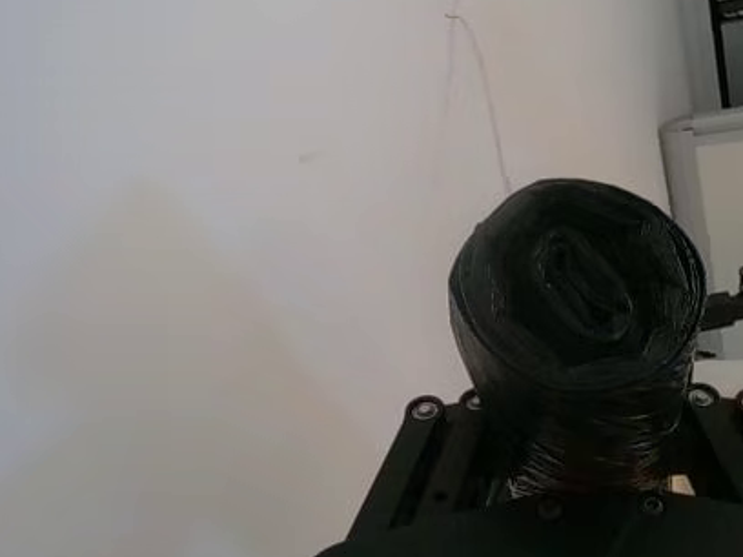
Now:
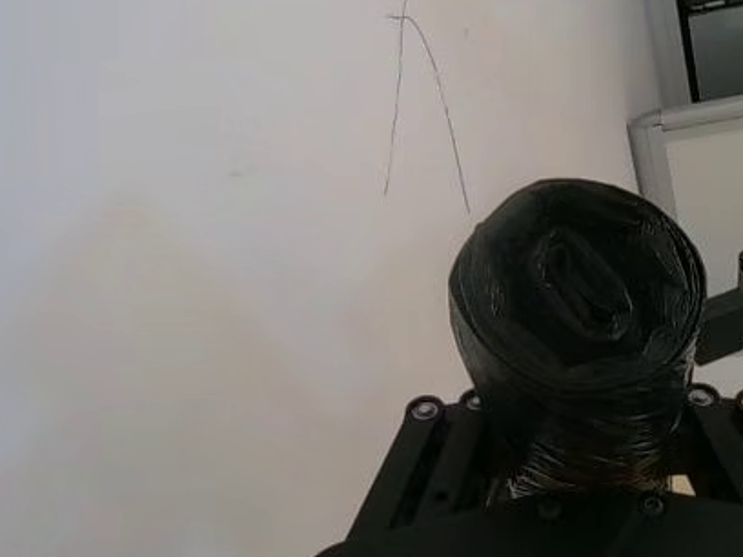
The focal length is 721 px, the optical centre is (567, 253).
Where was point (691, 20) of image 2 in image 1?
[723, 28]
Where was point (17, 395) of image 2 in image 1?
[122, 347]
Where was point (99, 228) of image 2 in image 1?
[192, 201]
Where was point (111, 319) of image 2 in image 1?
[199, 284]
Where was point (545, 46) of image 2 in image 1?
[582, 49]
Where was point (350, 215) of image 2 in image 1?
[403, 202]
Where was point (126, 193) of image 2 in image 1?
[215, 171]
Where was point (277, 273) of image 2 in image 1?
[338, 253]
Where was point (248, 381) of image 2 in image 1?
[311, 350]
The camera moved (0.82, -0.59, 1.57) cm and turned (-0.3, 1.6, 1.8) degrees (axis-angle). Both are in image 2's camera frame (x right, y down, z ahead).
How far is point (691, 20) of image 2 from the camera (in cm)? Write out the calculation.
Match in image 1: (723, 28)
Lens distortion: small
With the camera's turn undone = (723, 28) rotated by (0.3, -1.6, -1.8) degrees = (695, 21)
Disparity in x = 695 − 691 = 4 px, too small to triangulate
Depth by eye ≈ 118.0 cm
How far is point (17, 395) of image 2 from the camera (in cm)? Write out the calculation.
Match in image 1: (122, 347)
Lens distortion: too large to triangulate
Depth by eye ≈ 16.0 cm
